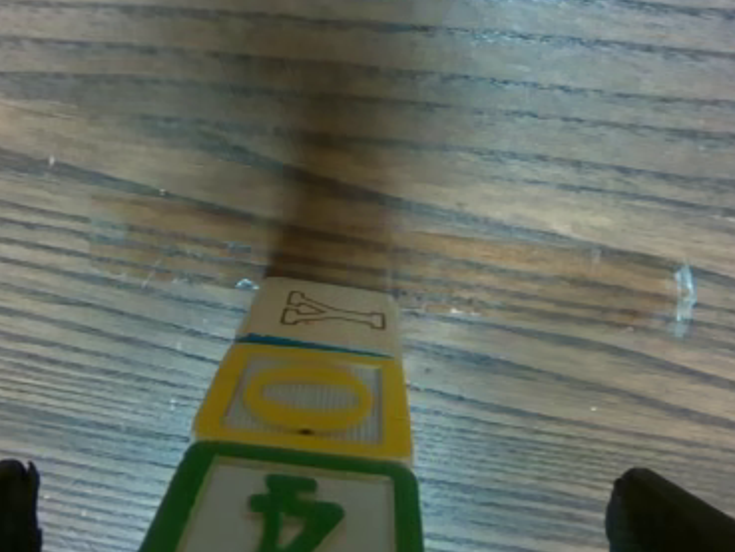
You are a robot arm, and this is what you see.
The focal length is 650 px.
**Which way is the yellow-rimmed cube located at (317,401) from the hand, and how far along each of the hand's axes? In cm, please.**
Left 0.3 cm; up 1.3 cm; forward 0.6 cm

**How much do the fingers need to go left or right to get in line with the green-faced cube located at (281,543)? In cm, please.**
Left 0.6 cm

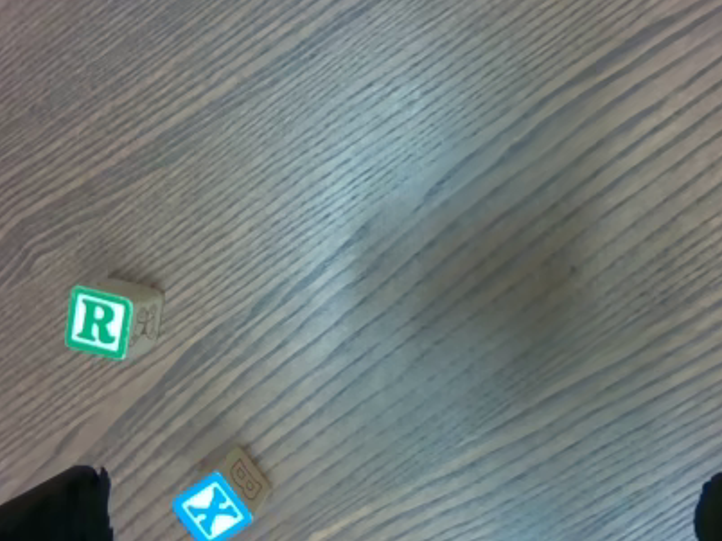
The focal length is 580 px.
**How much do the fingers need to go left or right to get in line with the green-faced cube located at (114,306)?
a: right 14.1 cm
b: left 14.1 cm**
b

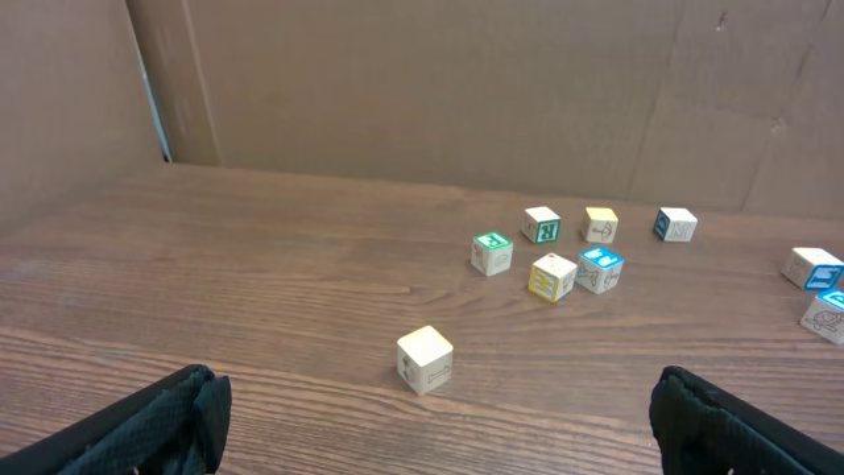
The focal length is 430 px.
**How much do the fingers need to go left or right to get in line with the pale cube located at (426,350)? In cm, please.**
Right 0.2 cm

